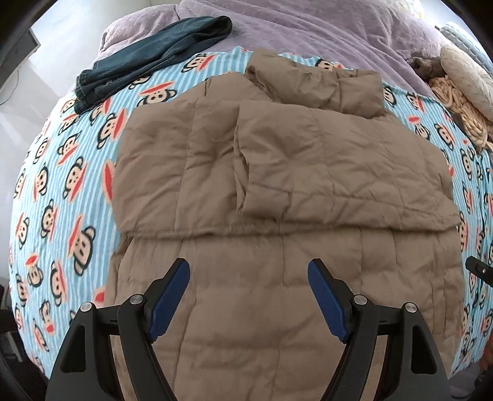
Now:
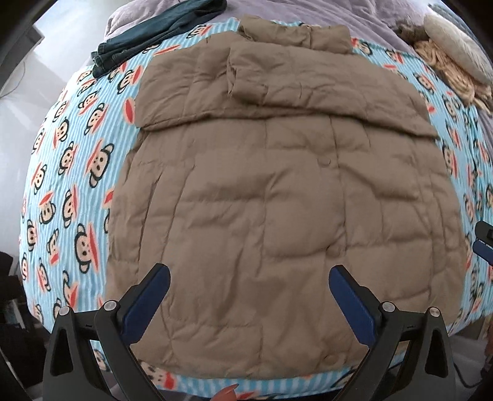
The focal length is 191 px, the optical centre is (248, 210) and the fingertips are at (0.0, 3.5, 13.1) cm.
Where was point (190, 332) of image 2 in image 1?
out of view
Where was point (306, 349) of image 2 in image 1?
out of view
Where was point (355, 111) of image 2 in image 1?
[390, 223]
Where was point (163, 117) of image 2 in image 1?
[149, 226]
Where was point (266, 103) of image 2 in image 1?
[288, 219]
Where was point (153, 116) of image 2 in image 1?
[137, 223]
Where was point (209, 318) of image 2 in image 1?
out of view
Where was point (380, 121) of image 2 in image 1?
[412, 228]
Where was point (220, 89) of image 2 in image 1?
[225, 190]
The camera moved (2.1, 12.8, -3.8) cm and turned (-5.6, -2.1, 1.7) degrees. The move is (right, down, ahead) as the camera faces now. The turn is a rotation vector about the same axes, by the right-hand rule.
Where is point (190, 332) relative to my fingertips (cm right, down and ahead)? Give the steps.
Match in image 1: out of view, so can't triangulate
Estimated depth ~ 16.4 cm
Right of the camera ~ -6.1 cm
Down from the camera ~ 12.9 cm
From the fingertips = (right, down, depth) - fingertips = (-6.1, 12.9, 16.4) - (0.0, 3.5, 13.1) = (-6.1, 9.4, 3.3) cm
Would the fingertips close on that exact spot? no
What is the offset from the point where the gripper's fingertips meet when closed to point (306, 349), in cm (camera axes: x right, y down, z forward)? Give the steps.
Match in image 1: out of view, so can't triangulate
Estimated depth ~ 14.7 cm
Right of the camera ~ 5.8 cm
Down from the camera ~ 13.8 cm
From the fingertips = (right, down, depth) - fingertips = (5.8, 13.8, 14.7) - (0.0, 3.5, 13.1) = (5.8, 10.3, 1.6) cm
Would the fingertips close on that exact spot? no
